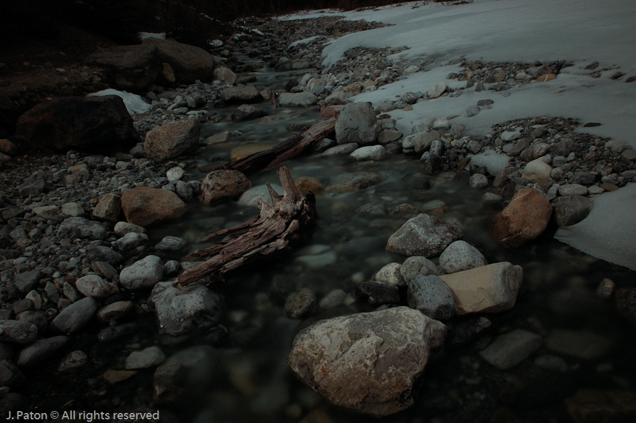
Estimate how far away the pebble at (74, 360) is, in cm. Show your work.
Opposite edges: (58, 366), (87, 357)
Real size ≈ 15.8 cm
Size in the image = √((87 - 58)² + (366 - 357)²) = 30 px
Focal length ≈ 350 px
Depth = focal length · real size / size in the image = 350 · 15.8 / 30 = 184.3 cm
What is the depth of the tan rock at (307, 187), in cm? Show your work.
Opposite edges: (296, 185), (322, 186)
Real size ≈ 26.4 cm
Size in the image = √((322 - 296)² + (186 - 185)²) = 26 px
Depth = focal length · real size / size in the image = 350 · 26.4 / 26 = 355.4 cm
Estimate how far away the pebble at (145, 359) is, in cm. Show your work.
Opposite edges: (125, 366), (165, 355)
Real size ≈ 22.1 cm
Size in the image = √((165 - 125)² + (366 - 355)²) = 41 px
Depth = focal length · real size / size in the image = 350 · 22.1 / 41 = 188.7 cm
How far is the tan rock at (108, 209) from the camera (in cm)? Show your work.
Opposite edges: (93, 209), (121, 209)
Real size ≈ 24.1 cm
Size in the image = 121 - 93 = 28 px
Depth = focal length · real size / size in the image = 350 · 24.1 / 28 = 301.2 cm
